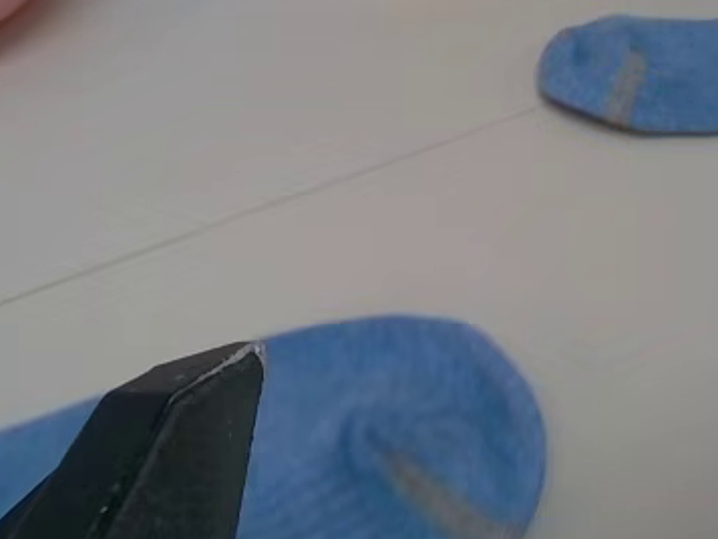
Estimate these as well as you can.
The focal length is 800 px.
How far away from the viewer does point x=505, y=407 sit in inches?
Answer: I'd say 6.8 inches.
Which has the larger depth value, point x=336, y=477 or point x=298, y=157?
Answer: Probably point x=298, y=157.
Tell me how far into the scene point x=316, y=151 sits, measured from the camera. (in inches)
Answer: Maybe 10.4 inches.
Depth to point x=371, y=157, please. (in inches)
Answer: Point x=371, y=157 sits about 10.2 inches away.
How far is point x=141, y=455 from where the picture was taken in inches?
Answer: Maybe 2.8 inches.
